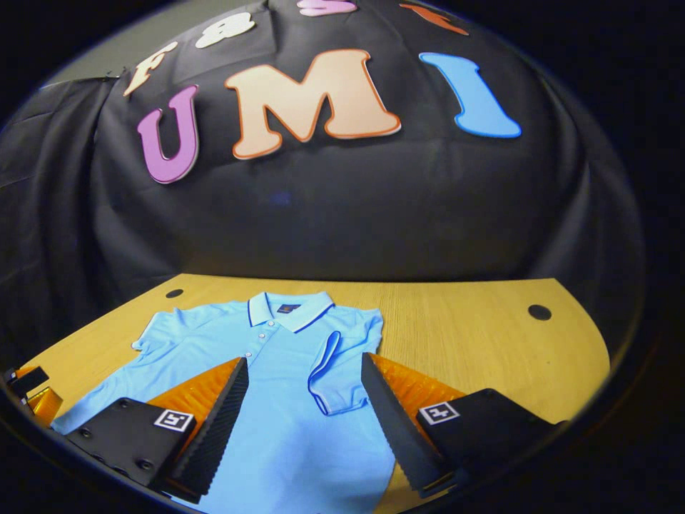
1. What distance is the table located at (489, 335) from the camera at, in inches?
I'd say 11.1in.
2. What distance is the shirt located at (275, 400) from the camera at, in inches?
I'd say 8.2in.
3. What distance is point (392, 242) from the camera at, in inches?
I'd say 18.3in.
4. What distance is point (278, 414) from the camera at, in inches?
I'd say 7.4in.
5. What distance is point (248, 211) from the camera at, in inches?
I'd say 19.0in.
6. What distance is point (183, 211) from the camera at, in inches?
I'd say 19.5in.
